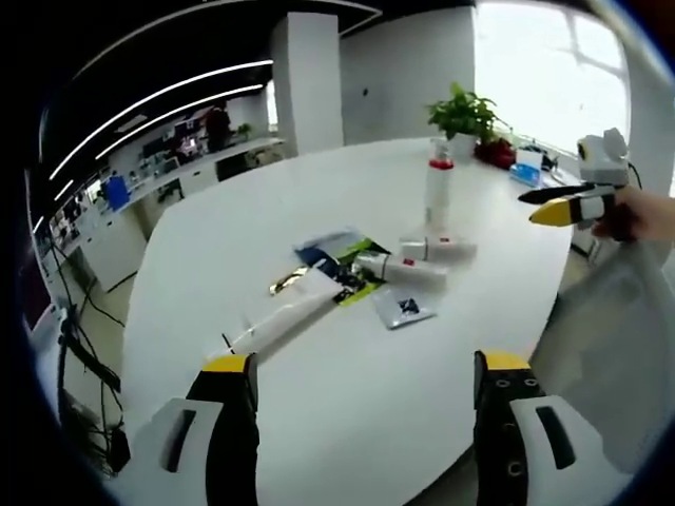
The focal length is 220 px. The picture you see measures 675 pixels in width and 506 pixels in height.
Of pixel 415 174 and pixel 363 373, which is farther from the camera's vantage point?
pixel 415 174

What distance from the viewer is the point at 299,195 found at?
1.859 feet

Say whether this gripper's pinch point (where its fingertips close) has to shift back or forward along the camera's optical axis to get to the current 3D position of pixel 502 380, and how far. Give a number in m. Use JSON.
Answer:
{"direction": "back", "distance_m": 0.051}

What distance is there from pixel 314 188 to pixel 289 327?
1.527 feet

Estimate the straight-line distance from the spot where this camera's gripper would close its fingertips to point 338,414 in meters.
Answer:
0.101

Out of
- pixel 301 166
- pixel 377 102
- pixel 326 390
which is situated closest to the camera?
pixel 326 390

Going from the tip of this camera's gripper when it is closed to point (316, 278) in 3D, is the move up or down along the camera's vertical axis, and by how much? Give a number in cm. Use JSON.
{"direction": "up", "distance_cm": 2.6}

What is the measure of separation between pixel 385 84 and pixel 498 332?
3.216 meters

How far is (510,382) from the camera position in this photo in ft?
0.230

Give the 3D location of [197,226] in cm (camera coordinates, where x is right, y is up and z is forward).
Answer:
(-44.7, 9.4, 49.0)

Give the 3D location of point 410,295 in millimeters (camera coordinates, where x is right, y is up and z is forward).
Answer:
(64, -45, 273)

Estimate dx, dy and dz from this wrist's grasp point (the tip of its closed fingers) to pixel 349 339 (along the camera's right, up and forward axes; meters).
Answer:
(-0.009, -0.037, 0.109)

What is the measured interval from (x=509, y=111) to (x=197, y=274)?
8.506ft

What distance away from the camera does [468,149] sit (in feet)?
2.857

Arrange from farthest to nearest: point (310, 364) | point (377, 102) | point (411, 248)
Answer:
point (377, 102) > point (411, 248) > point (310, 364)

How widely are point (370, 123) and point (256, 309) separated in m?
3.334

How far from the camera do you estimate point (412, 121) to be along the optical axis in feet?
7.811

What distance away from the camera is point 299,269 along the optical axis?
323 mm

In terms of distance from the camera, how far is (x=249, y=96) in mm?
3824

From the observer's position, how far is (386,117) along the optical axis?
2605 millimetres

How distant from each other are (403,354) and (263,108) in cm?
592.3

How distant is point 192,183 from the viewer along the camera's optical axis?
1.615 m

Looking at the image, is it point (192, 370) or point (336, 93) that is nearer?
point (192, 370)

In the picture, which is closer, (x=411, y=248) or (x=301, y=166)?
(x=411, y=248)

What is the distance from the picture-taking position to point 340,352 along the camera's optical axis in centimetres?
22.1

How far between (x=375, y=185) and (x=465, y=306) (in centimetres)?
44.2

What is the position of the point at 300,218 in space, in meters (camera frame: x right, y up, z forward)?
(-0.128, 0.089, 0.460)
